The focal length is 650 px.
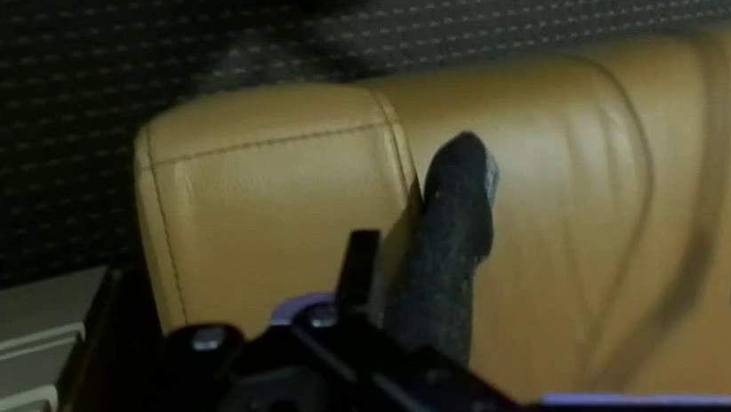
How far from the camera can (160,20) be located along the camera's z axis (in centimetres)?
85.0

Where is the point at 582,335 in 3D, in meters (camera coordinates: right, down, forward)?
(0.190, 0.114, 0.559)

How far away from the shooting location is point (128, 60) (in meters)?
0.85

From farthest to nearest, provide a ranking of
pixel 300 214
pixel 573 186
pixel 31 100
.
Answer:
pixel 31 100 → pixel 573 186 → pixel 300 214

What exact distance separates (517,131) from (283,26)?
1.536 feet

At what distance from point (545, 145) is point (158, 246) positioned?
369mm

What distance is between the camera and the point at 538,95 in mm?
534

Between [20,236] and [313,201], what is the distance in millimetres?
709

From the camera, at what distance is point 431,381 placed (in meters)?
0.09

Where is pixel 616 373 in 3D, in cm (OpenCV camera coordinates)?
(22.7, 15.2, 57.6)

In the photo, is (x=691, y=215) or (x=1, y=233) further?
(x=1, y=233)

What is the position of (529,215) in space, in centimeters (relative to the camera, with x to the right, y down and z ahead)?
(13.6, 0.8, 53.0)

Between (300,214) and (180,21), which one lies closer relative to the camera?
(300,214)

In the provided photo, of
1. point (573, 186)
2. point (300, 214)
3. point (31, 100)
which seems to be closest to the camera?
point (300, 214)

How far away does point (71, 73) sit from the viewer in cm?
83.3

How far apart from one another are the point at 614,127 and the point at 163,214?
1.390ft

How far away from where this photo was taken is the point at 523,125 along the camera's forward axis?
0.52 metres

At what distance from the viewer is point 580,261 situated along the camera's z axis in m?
0.55

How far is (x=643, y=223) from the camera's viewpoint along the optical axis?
0.56 meters

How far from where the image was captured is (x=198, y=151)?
24.1cm

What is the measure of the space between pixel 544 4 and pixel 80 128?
2.209 feet

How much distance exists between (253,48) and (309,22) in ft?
0.27
